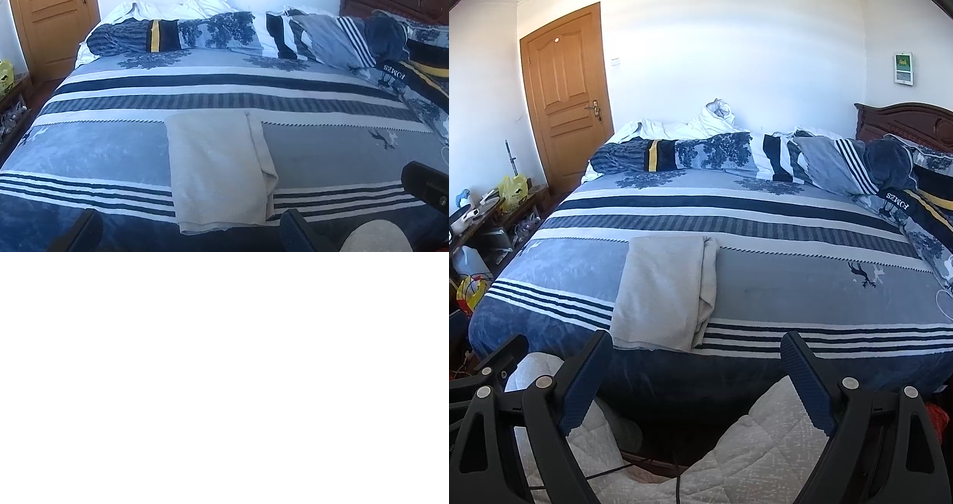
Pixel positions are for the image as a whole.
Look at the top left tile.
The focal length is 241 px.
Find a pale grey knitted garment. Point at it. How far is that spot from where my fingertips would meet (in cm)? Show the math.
Where the fingertips would meet: pixel (191, 207), depth ≈ 13.1 cm
Pale grey knitted garment: pixel (218, 170), depth ≈ 50.7 cm
Ahead = object depth - fingertip depth = 50.7 - 13.1 = 37.6 cm
Right of the fingertips ≈ 5.6 cm
Down from the fingertips ≈ 2.0 cm
Total distance = √(ahead² + right² + down²) = √(37.6² + 5.6² + 2.0²) = 38.1 cm
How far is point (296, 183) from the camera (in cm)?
50.9
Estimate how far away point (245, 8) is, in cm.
191.3
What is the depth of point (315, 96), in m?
0.81
